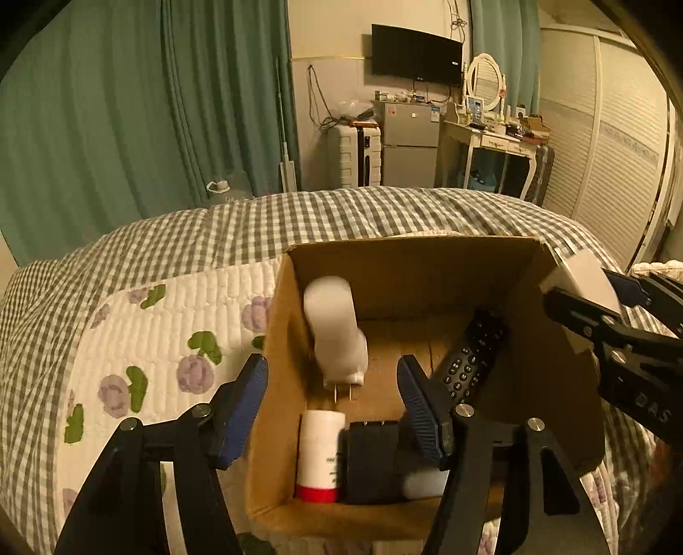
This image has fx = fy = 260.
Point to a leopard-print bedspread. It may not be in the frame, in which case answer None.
None
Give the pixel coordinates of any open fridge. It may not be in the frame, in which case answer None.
None
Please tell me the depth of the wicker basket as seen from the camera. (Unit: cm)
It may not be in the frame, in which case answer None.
None
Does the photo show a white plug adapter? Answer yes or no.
Yes
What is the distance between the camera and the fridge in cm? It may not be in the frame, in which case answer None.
Around 146.0 centimeters
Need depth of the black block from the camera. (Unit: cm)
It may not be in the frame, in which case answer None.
Around 15.6 centimeters
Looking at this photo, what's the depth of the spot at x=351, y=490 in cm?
Around 14.5 centimeters
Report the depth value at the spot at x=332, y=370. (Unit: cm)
Around 20.1 centimeters
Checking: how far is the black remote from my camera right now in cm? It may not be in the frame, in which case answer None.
Around 20.6 centimeters
